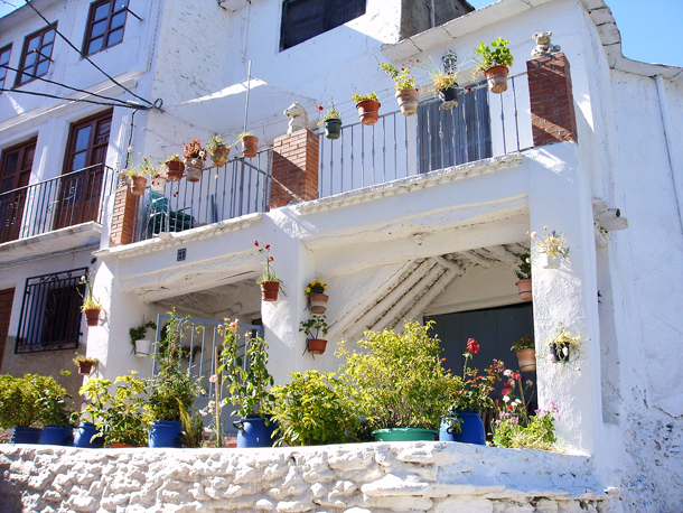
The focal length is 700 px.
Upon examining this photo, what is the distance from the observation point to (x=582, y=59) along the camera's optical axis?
907cm

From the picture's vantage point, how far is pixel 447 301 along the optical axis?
393 inches

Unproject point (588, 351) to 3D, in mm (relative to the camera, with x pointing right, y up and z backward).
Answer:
(2289, -877, -6504)

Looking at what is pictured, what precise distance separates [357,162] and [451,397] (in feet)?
18.0

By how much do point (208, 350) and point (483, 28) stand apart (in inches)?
256

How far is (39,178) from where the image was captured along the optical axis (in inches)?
531

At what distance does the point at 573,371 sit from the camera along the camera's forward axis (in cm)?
650

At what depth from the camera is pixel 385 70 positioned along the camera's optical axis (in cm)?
876

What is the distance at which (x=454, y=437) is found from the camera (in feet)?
19.3

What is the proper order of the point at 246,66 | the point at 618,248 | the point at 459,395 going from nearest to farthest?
the point at 459,395, the point at 618,248, the point at 246,66

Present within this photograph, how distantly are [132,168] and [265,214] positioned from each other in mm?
2819

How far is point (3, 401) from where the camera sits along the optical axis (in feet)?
27.3

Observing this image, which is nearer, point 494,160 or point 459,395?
point 459,395

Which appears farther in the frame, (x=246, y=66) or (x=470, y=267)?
(x=246, y=66)

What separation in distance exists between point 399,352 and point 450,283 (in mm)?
4093

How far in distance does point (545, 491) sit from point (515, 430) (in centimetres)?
99

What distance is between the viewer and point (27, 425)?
846cm

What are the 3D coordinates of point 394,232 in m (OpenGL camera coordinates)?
(0.62, 0.28, -8.19)

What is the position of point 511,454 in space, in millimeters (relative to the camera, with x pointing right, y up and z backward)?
(1274, -1485, -5270)

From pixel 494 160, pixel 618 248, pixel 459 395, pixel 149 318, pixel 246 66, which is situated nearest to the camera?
pixel 459 395

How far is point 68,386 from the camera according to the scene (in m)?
11.0

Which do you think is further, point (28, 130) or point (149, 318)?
point (28, 130)

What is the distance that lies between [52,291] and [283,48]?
5.97 meters
